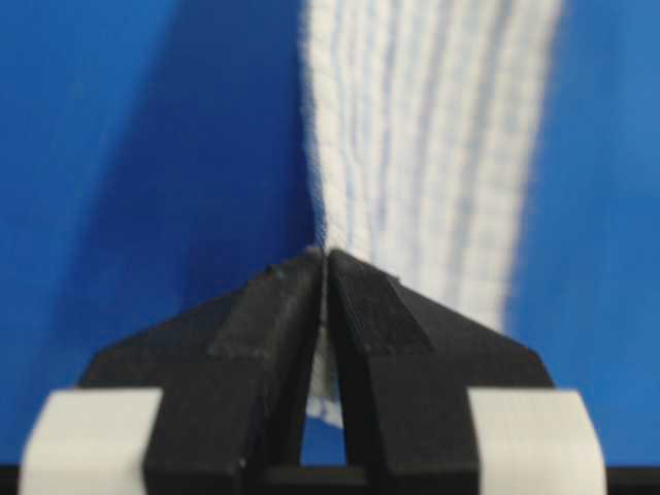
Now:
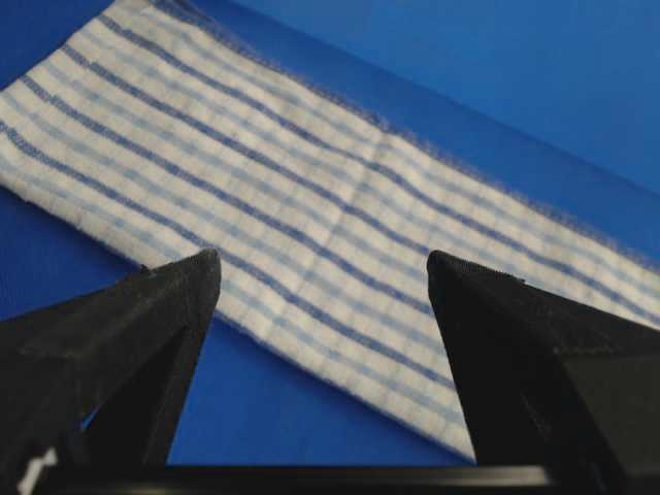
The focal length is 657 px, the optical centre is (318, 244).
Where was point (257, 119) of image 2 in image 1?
out of view
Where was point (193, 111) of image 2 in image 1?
out of view
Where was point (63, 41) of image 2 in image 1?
out of view
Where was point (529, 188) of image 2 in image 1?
out of view
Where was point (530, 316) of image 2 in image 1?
on the gripper
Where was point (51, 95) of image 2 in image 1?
out of view
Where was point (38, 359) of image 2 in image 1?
on the gripper
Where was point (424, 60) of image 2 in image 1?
out of view
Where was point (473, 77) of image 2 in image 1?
out of view
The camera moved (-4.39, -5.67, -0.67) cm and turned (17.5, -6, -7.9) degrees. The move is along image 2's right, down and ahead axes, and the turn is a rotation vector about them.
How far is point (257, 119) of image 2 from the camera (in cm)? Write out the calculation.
Same point in image 1: out of view, so can't triangulate
Depth: about 33.0 cm
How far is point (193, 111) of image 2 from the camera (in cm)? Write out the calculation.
Same point in image 1: out of view, so can't triangulate
Depth: about 32.3 cm
